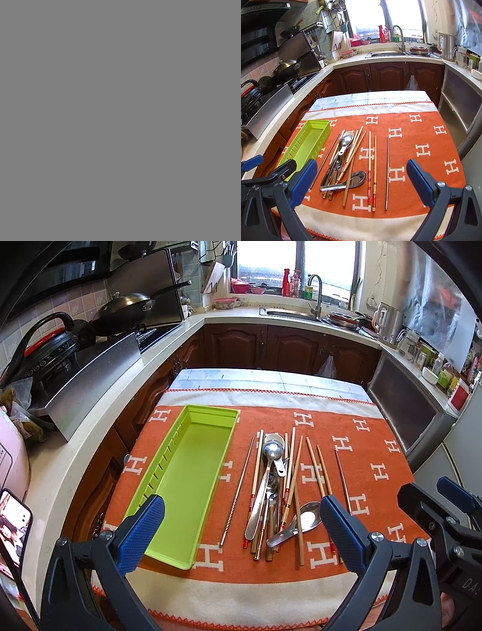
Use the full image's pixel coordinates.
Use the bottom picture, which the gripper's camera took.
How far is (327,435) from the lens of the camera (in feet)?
1.288

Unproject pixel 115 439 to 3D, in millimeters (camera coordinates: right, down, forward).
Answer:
(-292, -14, 365)

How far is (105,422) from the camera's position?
30.0 cm

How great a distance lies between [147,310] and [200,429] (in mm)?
581

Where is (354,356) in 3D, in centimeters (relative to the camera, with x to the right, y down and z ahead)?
(71.0, -54.8, 89.1)

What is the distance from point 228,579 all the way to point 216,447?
243mm

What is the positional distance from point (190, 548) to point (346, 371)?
4.026 ft

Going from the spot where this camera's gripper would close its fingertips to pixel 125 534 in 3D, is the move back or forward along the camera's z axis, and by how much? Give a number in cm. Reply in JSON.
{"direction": "back", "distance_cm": 6.3}

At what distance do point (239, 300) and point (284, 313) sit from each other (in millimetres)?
383

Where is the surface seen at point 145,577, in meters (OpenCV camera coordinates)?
(-0.141, 0.200, 0.197)

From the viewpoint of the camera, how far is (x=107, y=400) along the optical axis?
1.060 ft

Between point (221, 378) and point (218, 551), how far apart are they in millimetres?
474

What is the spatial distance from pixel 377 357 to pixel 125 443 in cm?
137.2

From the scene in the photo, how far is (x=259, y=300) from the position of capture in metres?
1.122

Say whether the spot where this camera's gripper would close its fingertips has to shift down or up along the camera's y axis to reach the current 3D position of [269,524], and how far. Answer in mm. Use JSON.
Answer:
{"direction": "down", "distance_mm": 85}

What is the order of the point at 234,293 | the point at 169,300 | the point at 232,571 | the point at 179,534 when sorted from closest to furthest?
the point at 232,571, the point at 179,534, the point at 169,300, the point at 234,293

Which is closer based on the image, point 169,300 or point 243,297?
point 169,300

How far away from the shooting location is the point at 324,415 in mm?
436

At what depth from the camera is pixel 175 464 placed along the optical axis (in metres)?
0.333

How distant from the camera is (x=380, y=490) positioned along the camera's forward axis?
0.967 feet

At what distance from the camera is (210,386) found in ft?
1.694

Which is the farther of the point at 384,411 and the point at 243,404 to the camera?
the point at 384,411

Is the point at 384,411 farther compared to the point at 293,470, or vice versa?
the point at 384,411

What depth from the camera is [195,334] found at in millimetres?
790

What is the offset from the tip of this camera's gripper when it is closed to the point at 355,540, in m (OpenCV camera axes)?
(0.054, 0.009, -0.065)

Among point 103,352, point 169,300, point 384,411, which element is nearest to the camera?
point 103,352

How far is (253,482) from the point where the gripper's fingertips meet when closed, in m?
0.190
